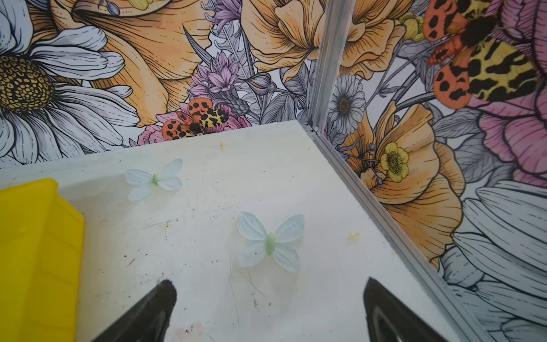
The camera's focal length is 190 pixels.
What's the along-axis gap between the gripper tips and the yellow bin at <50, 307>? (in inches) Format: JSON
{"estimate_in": 2}
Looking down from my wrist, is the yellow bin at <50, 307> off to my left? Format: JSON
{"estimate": true}
